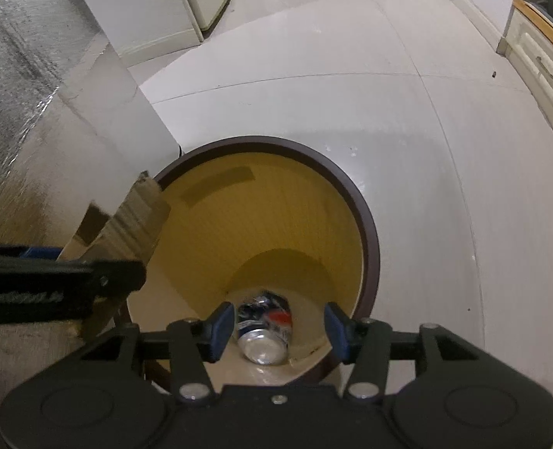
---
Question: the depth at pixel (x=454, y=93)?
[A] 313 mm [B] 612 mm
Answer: [B] 612 mm

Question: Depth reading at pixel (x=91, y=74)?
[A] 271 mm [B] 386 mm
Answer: [A] 271 mm

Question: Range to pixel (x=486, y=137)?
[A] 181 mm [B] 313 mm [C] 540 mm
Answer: [C] 540 mm

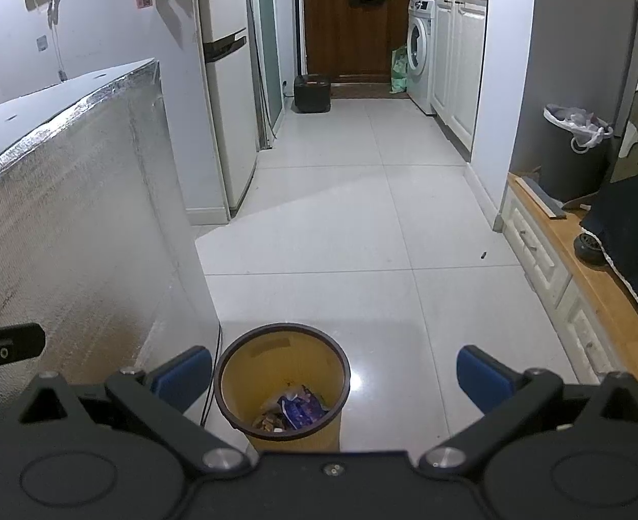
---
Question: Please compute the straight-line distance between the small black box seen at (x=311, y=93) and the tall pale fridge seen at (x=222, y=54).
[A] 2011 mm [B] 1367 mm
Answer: [B] 1367 mm

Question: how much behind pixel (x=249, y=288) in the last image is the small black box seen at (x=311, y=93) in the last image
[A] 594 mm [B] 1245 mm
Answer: [B] 1245 mm

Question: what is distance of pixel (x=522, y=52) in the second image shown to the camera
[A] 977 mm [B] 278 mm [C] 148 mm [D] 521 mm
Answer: [A] 977 mm

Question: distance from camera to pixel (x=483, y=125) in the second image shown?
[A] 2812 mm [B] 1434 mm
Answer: [B] 1434 mm

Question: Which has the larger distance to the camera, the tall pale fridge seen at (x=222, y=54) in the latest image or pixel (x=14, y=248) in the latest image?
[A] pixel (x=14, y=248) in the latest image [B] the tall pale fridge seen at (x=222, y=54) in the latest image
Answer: [B] the tall pale fridge seen at (x=222, y=54) in the latest image

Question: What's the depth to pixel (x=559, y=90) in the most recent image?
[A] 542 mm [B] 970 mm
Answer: [B] 970 mm

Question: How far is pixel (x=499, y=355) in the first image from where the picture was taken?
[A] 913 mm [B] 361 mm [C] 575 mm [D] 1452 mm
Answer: [B] 361 mm

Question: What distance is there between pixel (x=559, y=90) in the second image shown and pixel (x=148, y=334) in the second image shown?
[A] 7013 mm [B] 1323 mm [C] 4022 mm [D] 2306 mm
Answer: [B] 1323 mm

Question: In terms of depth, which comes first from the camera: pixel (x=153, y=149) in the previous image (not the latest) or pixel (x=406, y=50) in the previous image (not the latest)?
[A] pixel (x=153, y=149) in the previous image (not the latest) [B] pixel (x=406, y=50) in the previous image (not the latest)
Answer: [A] pixel (x=153, y=149) in the previous image (not the latest)

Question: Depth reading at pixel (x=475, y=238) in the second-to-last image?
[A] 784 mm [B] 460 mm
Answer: [B] 460 mm

